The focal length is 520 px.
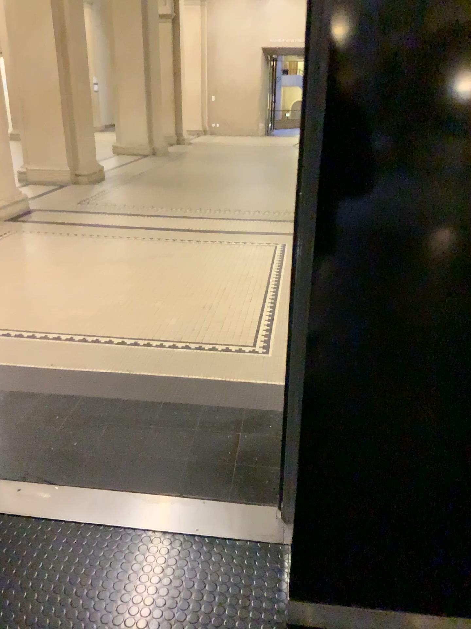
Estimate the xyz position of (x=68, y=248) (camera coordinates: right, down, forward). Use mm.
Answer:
(-1575, -564, 4957)

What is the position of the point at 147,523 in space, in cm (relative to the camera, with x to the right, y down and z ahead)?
(-30, 75, 181)

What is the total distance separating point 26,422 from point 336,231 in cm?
183

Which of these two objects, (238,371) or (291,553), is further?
(238,371)

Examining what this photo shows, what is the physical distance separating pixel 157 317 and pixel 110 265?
123cm

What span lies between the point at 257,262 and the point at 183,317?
1298mm

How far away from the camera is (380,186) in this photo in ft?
3.31

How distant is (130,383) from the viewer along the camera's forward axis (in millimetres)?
2668

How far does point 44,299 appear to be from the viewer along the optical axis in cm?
375

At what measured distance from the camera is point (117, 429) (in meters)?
2.30

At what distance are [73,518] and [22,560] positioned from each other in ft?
0.68

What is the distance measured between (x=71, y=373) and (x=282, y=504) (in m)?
1.42

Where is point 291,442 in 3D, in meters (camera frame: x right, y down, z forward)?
(0.17, 0.41, 1.58)

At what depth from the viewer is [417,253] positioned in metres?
1.05

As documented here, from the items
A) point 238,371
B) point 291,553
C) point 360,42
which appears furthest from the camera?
point 238,371

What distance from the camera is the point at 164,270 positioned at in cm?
438

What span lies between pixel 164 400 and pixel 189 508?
749mm

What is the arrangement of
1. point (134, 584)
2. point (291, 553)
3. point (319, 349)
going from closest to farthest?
point (319, 349) → point (291, 553) → point (134, 584)

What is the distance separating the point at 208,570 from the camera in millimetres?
1644

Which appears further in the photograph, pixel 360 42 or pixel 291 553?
pixel 291 553

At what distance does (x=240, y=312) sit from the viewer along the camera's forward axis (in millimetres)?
3555

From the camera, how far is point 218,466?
6.81 feet
